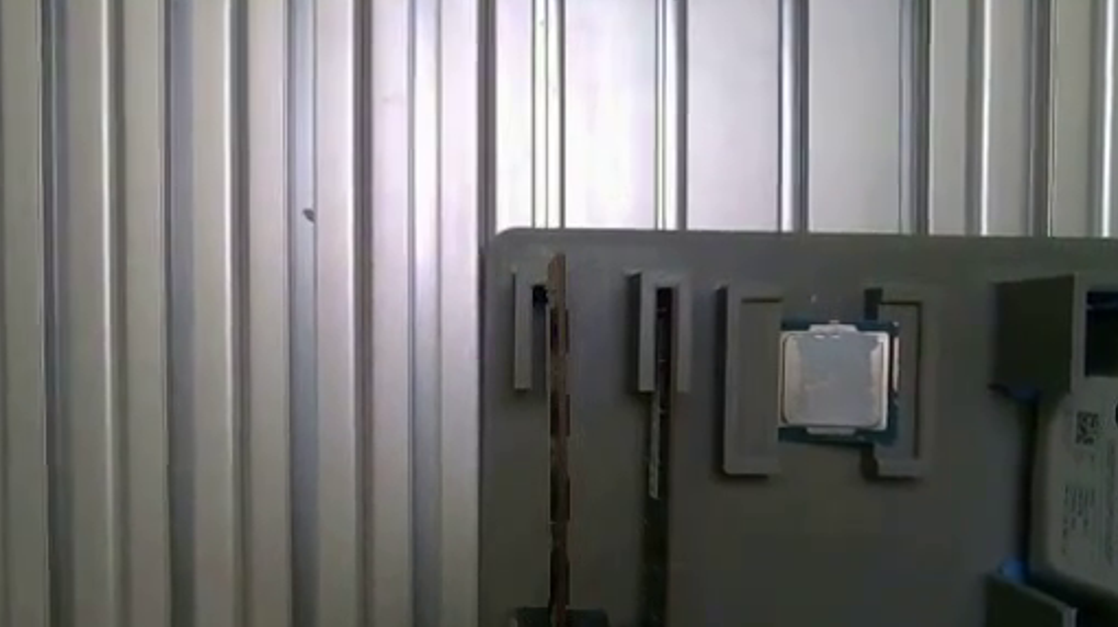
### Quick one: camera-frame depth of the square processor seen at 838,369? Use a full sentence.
Relative to the camera, the square processor seen at 838,369 sits at a depth of 26 cm.

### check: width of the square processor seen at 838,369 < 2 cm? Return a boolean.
false

